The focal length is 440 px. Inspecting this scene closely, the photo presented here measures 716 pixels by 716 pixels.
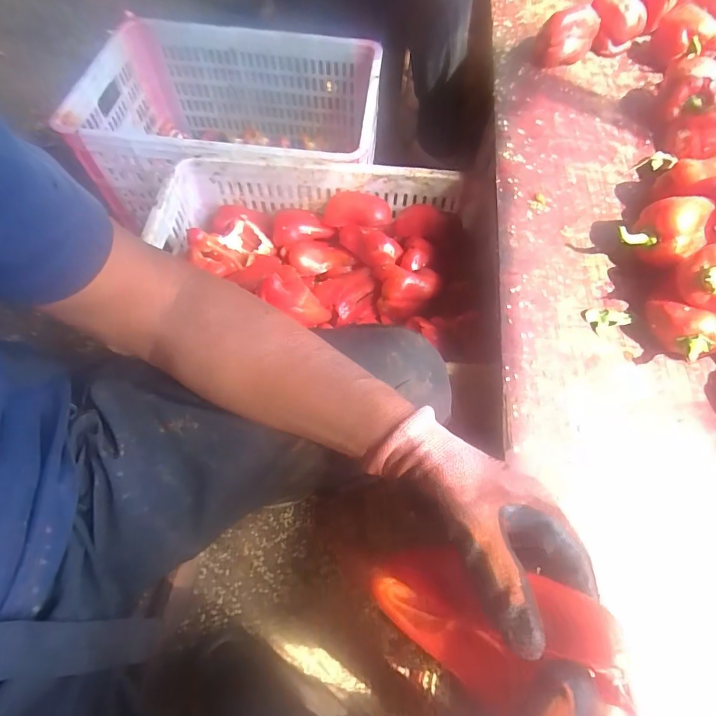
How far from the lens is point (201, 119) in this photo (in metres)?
1.024

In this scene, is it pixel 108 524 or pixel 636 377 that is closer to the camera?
pixel 108 524

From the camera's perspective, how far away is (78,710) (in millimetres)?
318

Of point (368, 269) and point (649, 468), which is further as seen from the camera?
point (368, 269)

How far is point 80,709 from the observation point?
0.319 m

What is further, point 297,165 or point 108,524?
point 297,165

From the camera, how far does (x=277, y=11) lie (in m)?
1.401

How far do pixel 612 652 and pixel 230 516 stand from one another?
303 mm

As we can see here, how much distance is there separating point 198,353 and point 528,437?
312 mm

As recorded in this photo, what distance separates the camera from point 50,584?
1.050 feet

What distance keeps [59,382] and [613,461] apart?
49.5cm

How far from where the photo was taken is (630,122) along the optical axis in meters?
0.656

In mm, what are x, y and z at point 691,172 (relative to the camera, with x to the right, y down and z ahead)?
(411, -228, 508)

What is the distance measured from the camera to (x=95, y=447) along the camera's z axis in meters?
0.342

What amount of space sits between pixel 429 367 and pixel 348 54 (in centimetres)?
77.3

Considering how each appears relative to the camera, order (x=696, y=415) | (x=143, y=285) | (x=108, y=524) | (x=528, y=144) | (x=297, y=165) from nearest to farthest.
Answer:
(x=143, y=285) → (x=108, y=524) → (x=696, y=415) → (x=528, y=144) → (x=297, y=165)

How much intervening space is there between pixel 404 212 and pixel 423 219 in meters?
0.037

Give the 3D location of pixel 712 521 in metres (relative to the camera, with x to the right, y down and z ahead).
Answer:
(0.330, 0.151, 0.401)

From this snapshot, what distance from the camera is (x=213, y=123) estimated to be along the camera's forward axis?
1.034 metres

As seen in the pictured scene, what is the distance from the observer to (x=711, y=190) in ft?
1.659

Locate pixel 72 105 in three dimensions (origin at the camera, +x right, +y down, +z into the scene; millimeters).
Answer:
(-507, -452, 785)

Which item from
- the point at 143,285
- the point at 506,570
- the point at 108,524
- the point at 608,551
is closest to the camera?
the point at 506,570

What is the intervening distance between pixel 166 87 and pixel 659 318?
107.0 cm
